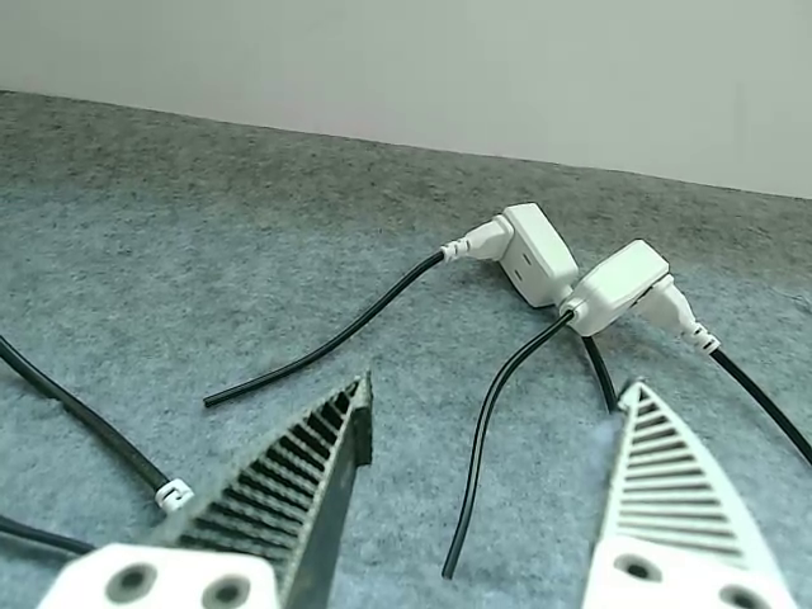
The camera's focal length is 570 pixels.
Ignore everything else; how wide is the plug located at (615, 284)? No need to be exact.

2 centimeters

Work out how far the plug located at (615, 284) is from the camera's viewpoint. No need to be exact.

25 centimeters

